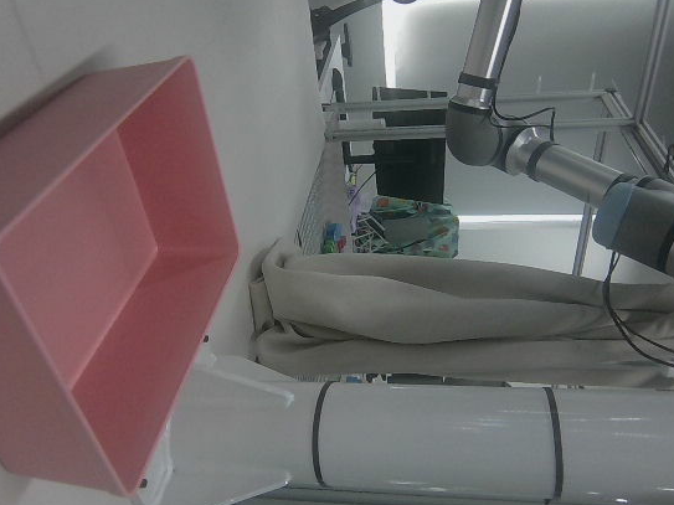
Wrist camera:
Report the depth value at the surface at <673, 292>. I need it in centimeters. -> 101.5 cm.
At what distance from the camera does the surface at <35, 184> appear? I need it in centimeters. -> 34.6 cm.
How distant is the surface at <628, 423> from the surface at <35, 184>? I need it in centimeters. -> 59.8 cm.
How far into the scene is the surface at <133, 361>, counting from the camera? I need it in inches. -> 21.4 in.
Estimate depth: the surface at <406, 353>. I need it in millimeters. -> 1020 mm.
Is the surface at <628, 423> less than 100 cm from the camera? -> Yes.
